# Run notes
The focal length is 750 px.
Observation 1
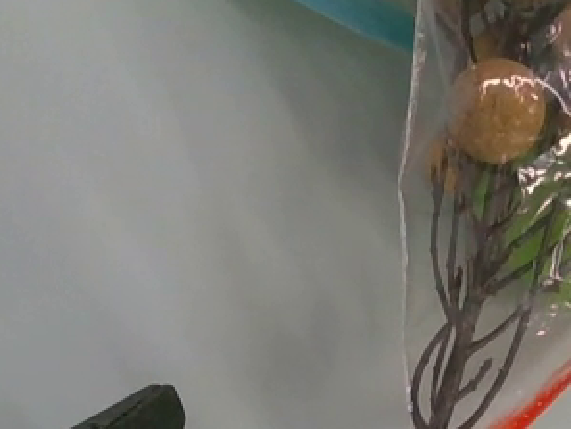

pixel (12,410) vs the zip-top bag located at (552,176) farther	Pixel (12,410)
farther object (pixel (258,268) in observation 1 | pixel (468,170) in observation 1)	Pixel (258,268) in observation 1
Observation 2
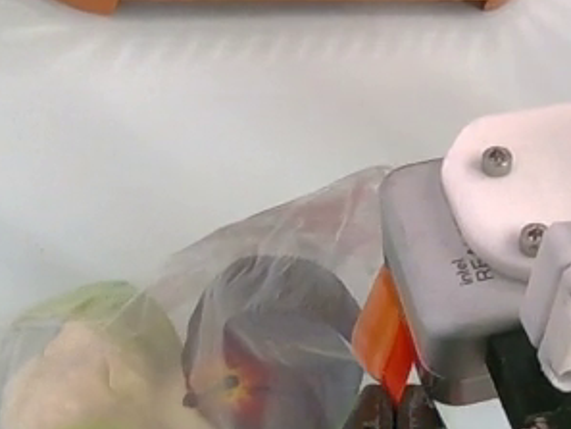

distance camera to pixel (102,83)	420 millimetres
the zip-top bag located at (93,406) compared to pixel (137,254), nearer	The zip-top bag located at (93,406)
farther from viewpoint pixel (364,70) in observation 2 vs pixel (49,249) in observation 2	Pixel (364,70) in observation 2
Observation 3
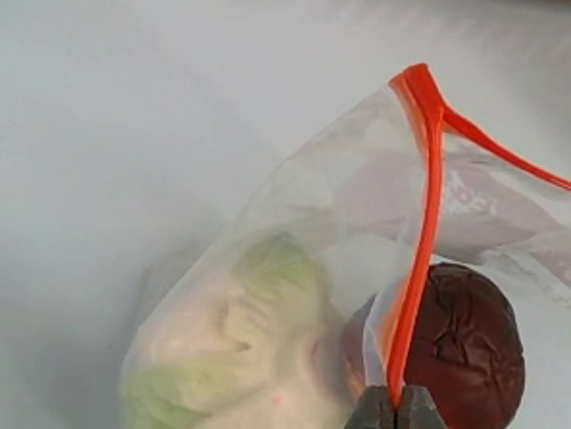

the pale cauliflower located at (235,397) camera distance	288 millimetres
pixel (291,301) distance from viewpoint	306 millimetres
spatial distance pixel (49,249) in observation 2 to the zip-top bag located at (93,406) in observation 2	93 millimetres
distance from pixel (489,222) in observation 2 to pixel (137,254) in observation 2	281 millimetres
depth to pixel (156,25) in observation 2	444 millimetres
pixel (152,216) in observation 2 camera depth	396 millimetres
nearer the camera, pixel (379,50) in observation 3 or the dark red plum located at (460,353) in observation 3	The dark red plum located at (460,353) in observation 3
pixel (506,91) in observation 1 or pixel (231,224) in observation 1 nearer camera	Pixel (506,91) in observation 1
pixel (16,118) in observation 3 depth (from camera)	367 millimetres
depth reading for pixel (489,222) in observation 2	125 millimetres
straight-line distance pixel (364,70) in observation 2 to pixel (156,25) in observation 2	121 millimetres
